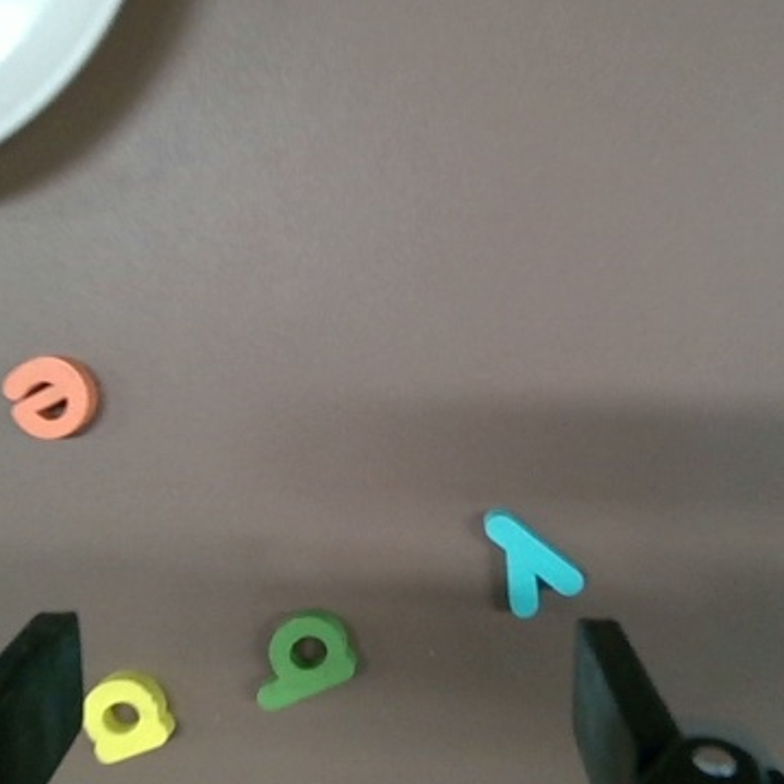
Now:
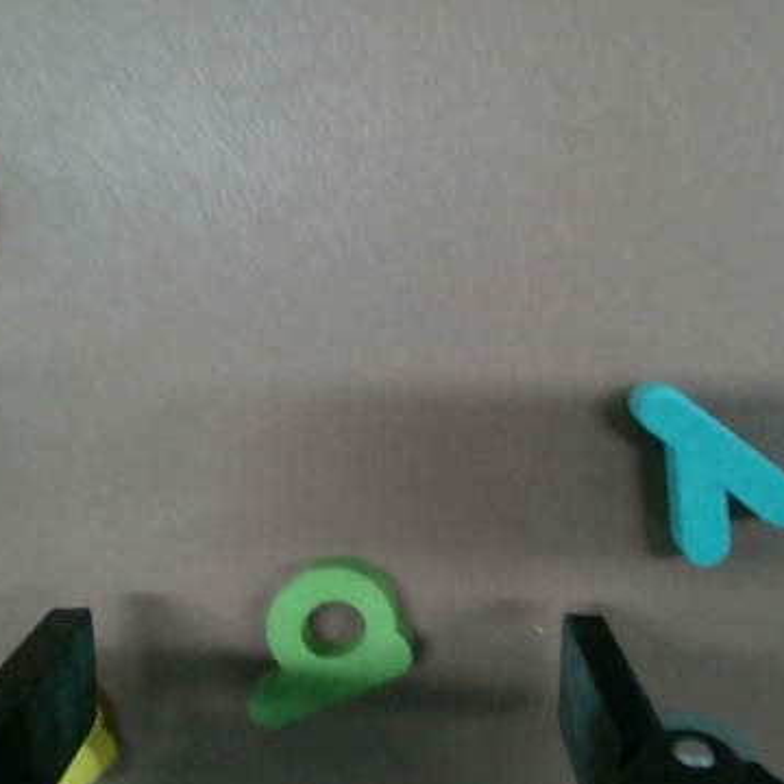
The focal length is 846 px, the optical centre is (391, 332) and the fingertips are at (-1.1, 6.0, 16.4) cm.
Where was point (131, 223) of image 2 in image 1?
[190, 404]
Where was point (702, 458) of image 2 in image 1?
[521, 556]
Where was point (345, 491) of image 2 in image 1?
[316, 570]
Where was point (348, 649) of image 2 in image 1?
[317, 664]
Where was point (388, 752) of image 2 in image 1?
[344, 724]
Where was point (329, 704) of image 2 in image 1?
[307, 696]
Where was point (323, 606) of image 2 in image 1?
[302, 639]
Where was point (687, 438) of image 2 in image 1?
[513, 545]
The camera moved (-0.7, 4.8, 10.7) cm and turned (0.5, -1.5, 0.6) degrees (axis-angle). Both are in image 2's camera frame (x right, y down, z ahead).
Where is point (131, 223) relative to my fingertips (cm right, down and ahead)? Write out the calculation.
Same point in image 1: (190, 404)
Lens distortion: small
Corrected for the turn = (190, 404) rotated by (-0.5, 1.5, -0.6) degrees = (214, 413)
Shift in y = 413 - 223 = 190 px
Pixels from centre = 413 - 332 = 81 px
Depth = (focal length * move down - pixels from centre * move ahead) / shift = (846 * 4.8 - 81 * 10.7) / 190 = (4060.8 - 866.7) / 190 = 3194.1 / 190 = 16.8 cm
Right of the camera = (x - centre x) * depth / focal length = (131 - 391) * 16.8 / 846 = -5.2 cm
Down from the camera = (y - centre y) * depth / focal length = (223 - 332) * 16.8 / 846 = -2.2 cm
From the fingertips = (right, down, depth) - fingertips = (-5.2, -2.2, 16.8) - (-1.1, 6.0, 16.4) = (-4.1, -8.2, 0.4) cm
Would closing now pinch that exact spot? no
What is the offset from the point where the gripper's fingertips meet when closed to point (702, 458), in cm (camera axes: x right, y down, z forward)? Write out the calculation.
Same point in image 1: (521, 556)
Lens distortion: small
Corrected for the turn = (521, 556) rotated by (-0.5, 1.5, -0.6) degrees = (547, 563)
Shift in x = 547 - 702 = -155 px
Pixels from centre = 547 - 391 = 156 px
Depth = (focal length * move right - pixels from centre * move ahead) / shift = (846 * (-0.7) - 156 * 10.7) / (-155) = (-592.2 - 1669.2) / (-155) = -2261.4 / (-155) = 14.6 cm
Right of the camera = (x - centre x) * depth / focal length = (702 - 391) * 14.6 / 846 = 5.4 cm
Down from the camera = (y - centre y) * depth / focal length = (458 - 332) * 14.6 / 846 = 2.2 cm
From the fingertips = (right, down, depth) - fingertips = (5.4, 2.2, 14.6) - (-1.1, 6.0, 16.4) = (6.5, -3.8, -1.8) cm
Would closing now pinch that exact spot? no
